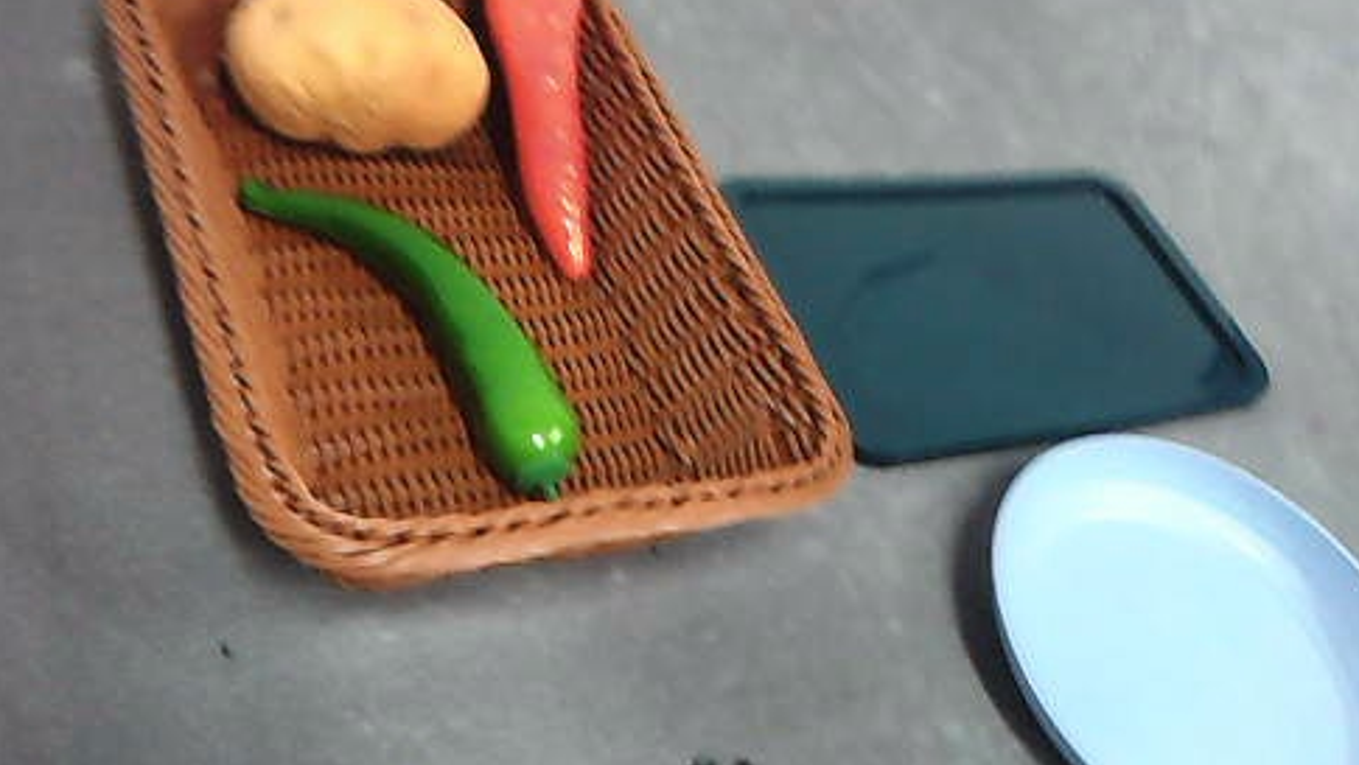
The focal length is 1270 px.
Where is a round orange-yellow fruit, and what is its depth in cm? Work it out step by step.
Location: (357, 57)
Opposite edges: (225, 58), (483, 58)
Span in pixels = 483 - 225 = 258 px
Physical span ~ 9.0 cm
Depth = focal length * physical span / span in pixels = 1270 * 9.0 / 258 = 44.3 cm
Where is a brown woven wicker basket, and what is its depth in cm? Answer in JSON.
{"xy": [183, 214], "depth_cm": 37.9}
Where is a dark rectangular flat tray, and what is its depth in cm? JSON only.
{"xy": [993, 309], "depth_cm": 59.7}
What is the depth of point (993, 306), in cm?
59.9
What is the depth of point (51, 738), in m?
0.343
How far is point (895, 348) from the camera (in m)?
0.556
